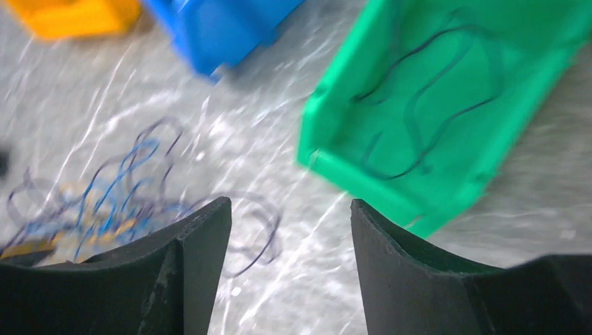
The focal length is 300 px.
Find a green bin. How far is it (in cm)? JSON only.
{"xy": [504, 56], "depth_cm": 24.2}
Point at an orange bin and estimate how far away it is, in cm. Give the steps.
Location: (56, 19)
Edge pixels: (20, 19), (136, 19)
Size in pixels = 136 − 20 = 116 px
True size ≈ 11.6 cm
Distance from the camera = focal length × true size / size in pixels = 300 × 11.6 / 116 = 30.0 cm
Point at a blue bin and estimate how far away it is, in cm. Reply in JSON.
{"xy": [216, 28], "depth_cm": 23.1}
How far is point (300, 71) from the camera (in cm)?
28.9
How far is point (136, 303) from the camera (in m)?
0.065
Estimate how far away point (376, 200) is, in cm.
23.2
